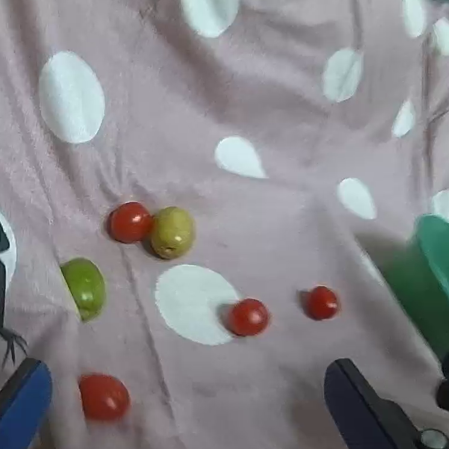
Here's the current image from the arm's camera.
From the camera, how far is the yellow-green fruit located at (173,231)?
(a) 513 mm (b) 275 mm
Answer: (b)
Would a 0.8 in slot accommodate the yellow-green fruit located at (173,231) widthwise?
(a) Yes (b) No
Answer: (b)
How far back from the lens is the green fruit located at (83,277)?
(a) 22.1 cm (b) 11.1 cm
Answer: (a)
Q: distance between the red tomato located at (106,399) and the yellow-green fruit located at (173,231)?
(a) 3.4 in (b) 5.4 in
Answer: (b)
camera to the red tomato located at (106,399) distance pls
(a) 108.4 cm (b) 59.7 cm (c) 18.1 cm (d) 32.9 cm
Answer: (c)
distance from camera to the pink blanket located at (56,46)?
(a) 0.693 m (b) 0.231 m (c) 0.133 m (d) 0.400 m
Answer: (b)
